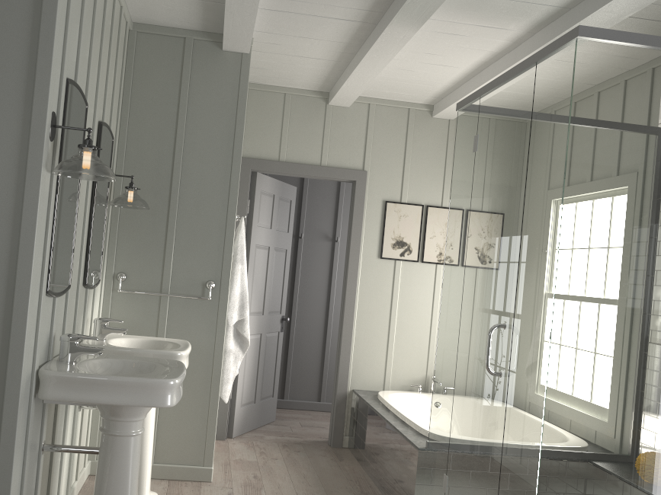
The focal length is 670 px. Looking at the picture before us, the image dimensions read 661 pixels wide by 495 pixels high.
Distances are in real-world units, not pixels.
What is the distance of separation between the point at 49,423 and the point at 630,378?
2.36 meters

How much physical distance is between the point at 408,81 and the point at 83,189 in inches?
104

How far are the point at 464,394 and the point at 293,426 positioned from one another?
9.47 ft

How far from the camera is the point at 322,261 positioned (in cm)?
664

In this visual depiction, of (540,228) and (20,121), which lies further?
(540,228)

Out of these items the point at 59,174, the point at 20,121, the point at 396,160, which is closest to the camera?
the point at 20,121

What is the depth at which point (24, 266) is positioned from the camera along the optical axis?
90.0 inches

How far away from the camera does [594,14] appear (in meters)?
3.27

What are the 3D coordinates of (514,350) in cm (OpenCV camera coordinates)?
(75, 42, 281)

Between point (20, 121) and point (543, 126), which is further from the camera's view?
point (543, 126)

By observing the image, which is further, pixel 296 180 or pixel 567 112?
pixel 296 180

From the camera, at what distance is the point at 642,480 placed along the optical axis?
8.51 feet

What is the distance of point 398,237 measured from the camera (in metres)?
5.41

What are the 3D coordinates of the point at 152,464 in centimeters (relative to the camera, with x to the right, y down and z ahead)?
(-109, 133, 405)

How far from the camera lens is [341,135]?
5.36 metres

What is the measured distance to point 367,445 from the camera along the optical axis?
4.74 m

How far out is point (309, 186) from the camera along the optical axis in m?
6.63

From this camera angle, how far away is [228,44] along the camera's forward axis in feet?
13.4

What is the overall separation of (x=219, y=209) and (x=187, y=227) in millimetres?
229

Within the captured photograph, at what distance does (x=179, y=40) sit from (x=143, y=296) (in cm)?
160

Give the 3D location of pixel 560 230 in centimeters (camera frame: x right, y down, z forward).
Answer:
(85, -6, 256)

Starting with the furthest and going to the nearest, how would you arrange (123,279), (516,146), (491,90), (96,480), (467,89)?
(467,89), (123,279), (491,90), (516,146), (96,480)

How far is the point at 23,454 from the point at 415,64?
10.9 ft
